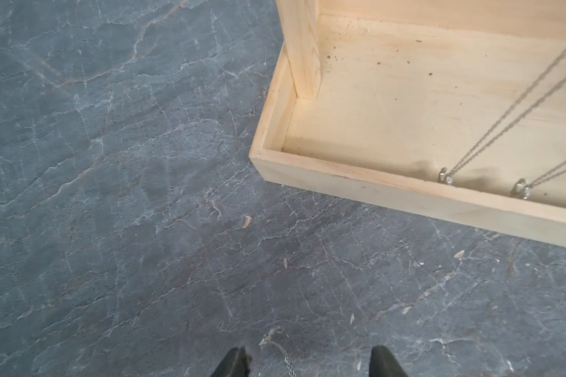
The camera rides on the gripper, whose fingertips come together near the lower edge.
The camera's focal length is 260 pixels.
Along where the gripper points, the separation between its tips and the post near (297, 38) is 11.9 cm.
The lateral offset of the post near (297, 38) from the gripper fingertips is 0.3 cm left.
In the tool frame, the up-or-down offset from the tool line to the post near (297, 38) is 10.7 cm up.
